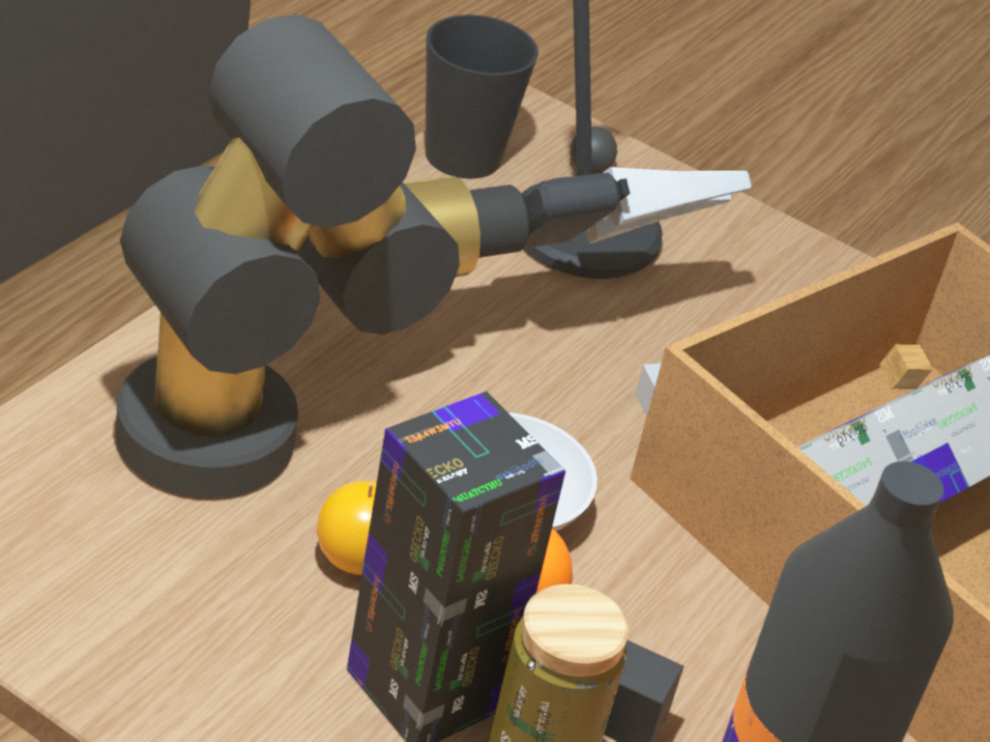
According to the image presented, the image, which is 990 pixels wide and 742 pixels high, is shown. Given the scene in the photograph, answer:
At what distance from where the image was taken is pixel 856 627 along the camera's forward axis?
0.959 m

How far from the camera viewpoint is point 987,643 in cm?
116.4

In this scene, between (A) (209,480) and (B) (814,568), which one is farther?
(A) (209,480)

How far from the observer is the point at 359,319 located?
1347mm

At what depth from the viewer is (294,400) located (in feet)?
4.400

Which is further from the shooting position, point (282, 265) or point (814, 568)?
point (282, 265)

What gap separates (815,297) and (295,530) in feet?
1.297

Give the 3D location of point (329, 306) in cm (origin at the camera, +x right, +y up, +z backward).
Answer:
(-12.3, 4.8, -147.7)

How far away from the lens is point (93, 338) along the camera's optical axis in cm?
265.8

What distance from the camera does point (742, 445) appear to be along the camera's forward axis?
127.9cm

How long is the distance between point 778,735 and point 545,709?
0.147 metres

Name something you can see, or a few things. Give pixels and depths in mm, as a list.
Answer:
- bottle (853, 625): 959 mm
- jar (562, 668): 1085 mm

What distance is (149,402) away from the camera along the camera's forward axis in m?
1.315

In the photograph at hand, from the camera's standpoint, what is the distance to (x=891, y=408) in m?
1.330

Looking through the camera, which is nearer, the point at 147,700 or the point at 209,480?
the point at 147,700

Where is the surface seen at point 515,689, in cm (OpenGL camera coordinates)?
(1.2, -17.8, -111.5)

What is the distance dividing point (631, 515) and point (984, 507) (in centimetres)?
26.1

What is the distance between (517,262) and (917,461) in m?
0.378
